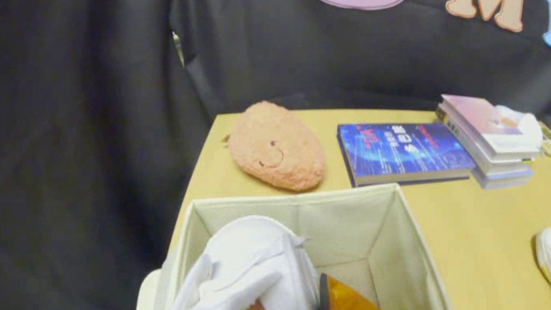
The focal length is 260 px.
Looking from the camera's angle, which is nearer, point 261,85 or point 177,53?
point 177,53

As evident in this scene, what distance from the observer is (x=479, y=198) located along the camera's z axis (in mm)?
390

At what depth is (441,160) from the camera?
1.428ft

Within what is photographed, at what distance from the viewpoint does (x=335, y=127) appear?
0.618 m

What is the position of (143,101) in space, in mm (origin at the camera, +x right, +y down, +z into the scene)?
(-330, -156, 583)

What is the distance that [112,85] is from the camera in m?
0.494

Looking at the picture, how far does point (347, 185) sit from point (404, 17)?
0.564 metres

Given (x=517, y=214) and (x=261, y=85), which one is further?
(x=261, y=85)

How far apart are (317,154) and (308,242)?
19.7cm

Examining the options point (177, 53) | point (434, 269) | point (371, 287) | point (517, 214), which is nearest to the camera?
point (434, 269)

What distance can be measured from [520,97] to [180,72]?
1141 millimetres

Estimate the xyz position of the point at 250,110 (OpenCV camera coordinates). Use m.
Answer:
(-0.047, -0.093, 0.473)

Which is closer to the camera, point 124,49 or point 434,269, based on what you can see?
point 434,269

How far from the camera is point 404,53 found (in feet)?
2.107

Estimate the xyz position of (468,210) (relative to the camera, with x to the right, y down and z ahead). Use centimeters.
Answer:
(34.6, 10.9, 37.1)

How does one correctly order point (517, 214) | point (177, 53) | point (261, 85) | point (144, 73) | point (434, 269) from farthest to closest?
point (261, 85), point (177, 53), point (144, 73), point (517, 214), point (434, 269)

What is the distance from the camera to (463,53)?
1.960 feet

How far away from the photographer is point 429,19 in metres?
0.554

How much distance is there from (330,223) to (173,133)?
0.580 metres

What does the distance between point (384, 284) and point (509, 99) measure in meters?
0.915

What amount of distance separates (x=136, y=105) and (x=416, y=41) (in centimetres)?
76.7

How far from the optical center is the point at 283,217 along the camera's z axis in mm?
243

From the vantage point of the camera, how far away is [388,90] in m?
0.728
